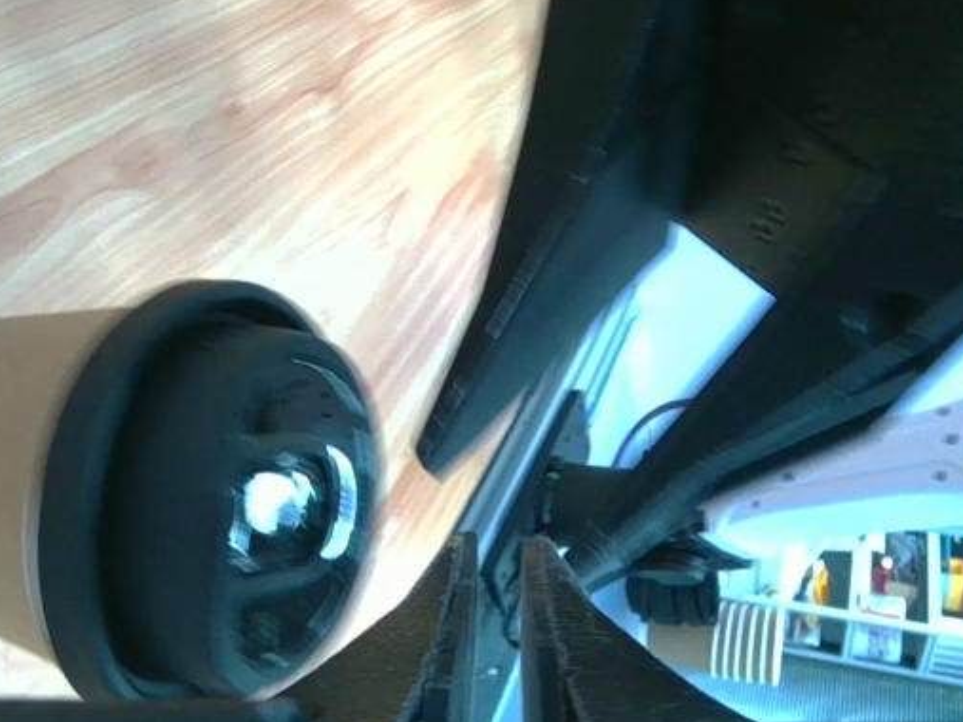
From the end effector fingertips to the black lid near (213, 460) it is 52 mm.
